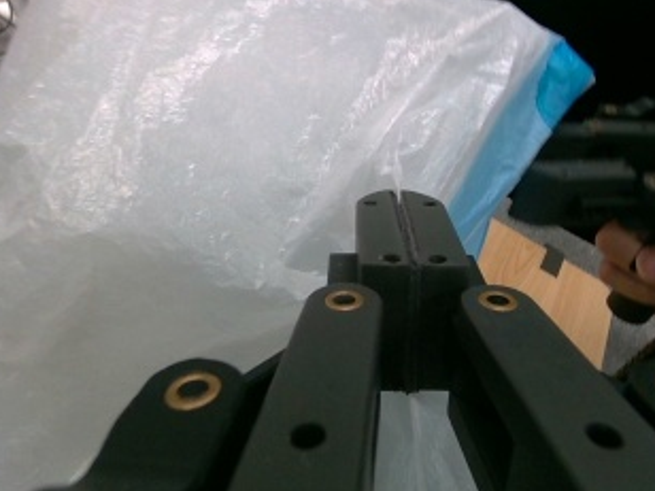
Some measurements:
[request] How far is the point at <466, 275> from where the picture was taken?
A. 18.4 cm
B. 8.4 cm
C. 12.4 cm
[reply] B.
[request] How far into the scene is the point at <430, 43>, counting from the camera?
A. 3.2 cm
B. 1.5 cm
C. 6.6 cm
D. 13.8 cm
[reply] D.
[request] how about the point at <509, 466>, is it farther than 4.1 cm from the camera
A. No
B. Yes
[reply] B.
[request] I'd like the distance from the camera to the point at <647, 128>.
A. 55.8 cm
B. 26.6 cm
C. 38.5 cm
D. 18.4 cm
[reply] D.
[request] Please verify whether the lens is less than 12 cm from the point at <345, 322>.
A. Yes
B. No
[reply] A.
